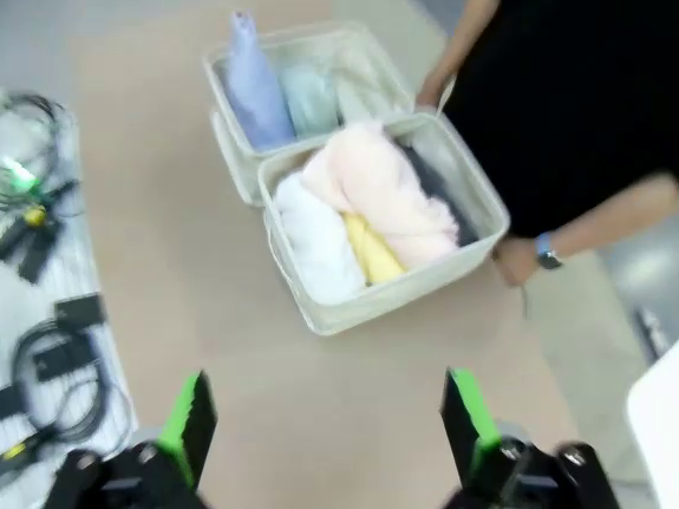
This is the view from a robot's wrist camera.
Between the point at (580, 484) and the point at (285, 459), the one that lies farther from the camera is the point at (285, 459).
As the crow flies, the point at (580, 484) to the point at (285, 459) is 0.523 m.
The depth of the point at (85, 28) is 2.017 m.
Measured from the camera, the closer of the point at (23, 52) and the point at (373, 152) is the point at (373, 152).
Between the point at (483, 300) and the point at (614, 390), the one that lies farther from the camera is the point at (614, 390).
